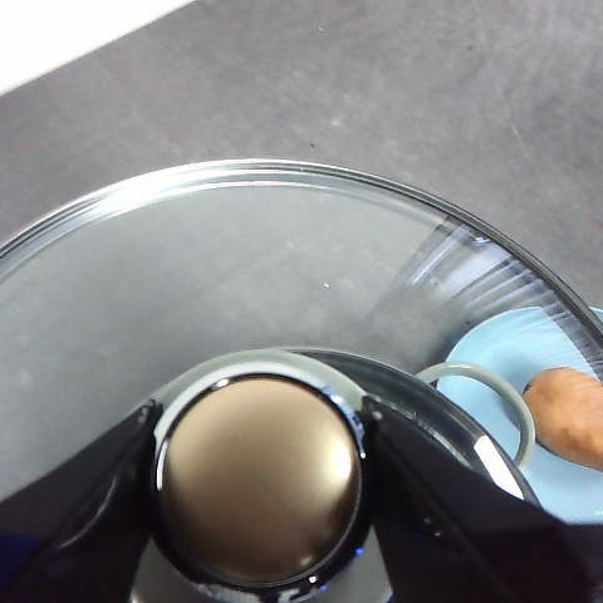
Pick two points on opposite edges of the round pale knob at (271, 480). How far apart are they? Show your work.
True size: about 3.6 cm
Endpoints: (162, 480), (359, 480)
Size in pixels = 359 - 162 = 197 px
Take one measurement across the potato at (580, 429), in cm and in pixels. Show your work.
True size: about 7.0 cm
Endpoints: (555, 368), (597, 469)
Size in pixels = sqrt((597 - 555)^2 + (469 - 368)^2) = 109 px
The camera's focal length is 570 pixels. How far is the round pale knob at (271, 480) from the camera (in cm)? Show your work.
Distance = focal length * true size / size in pixels = 570 * 3.6 / 197 = 10.4 cm
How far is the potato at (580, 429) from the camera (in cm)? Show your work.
Distance = focal length * true size / size in pixels = 570 * 7.0 / 109 = 36.6 cm
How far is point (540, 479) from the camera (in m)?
0.401
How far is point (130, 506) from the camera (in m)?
0.101
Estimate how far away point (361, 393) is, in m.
0.149
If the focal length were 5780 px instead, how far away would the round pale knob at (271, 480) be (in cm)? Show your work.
Distance = focal length * true size / size in pixels = 5780 * 3.6 / 197 = 105.6 cm
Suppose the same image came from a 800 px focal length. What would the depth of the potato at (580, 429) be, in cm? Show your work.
Distance = focal length * true size / size in pixels = 800 * 7.0 / 109 = 51.4 cm
